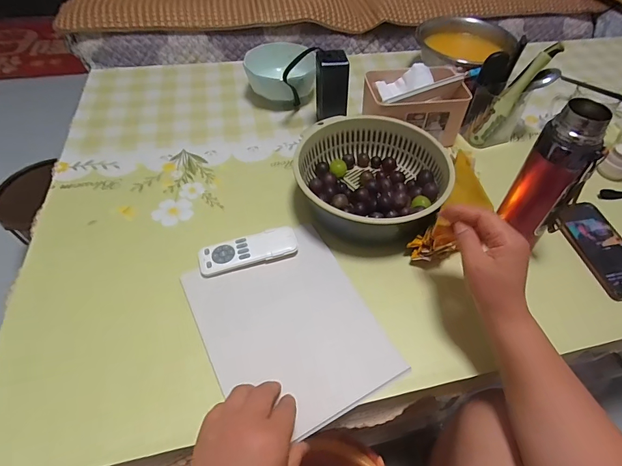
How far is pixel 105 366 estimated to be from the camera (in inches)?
17.34

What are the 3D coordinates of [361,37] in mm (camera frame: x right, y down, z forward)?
(177, -667, 1255)

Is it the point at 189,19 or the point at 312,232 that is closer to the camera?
the point at 312,232

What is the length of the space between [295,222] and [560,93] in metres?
0.559

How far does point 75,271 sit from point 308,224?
0.298 metres

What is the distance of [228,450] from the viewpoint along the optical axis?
300mm

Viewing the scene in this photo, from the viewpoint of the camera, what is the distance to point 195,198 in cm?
59.5

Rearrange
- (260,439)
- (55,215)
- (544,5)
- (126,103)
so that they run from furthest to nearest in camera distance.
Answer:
(544,5)
(126,103)
(55,215)
(260,439)

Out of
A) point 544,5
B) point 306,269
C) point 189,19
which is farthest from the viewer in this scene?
point 544,5

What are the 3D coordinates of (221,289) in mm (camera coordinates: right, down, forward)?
(-110, 71, 481)

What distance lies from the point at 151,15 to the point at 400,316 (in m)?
1.239

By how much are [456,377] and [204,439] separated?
0.864ft

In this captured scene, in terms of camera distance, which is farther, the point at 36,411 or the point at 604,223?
the point at 604,223

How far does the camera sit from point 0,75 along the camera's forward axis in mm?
1877

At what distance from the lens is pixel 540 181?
0.421 meters

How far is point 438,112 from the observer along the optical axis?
0.606 metres

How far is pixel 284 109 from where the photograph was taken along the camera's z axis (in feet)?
2.492

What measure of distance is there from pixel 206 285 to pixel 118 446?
0.606 ft

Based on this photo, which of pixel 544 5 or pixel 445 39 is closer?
pixel 445 39

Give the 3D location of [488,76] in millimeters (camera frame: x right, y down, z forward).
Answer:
(298, -262, 593)

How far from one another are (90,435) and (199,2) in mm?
1264

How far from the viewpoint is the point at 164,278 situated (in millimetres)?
508

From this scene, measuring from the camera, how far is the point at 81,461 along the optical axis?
0.394 metres
